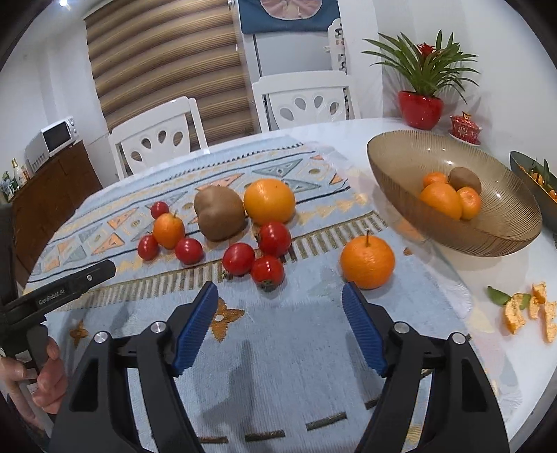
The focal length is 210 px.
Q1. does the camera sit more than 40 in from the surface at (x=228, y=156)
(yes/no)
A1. No

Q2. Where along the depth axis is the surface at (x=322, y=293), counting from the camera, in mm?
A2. It's about 171 mm away.

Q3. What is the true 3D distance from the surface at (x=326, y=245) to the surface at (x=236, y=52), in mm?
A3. 1803 mm or so.

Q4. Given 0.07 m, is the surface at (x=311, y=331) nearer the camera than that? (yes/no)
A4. No

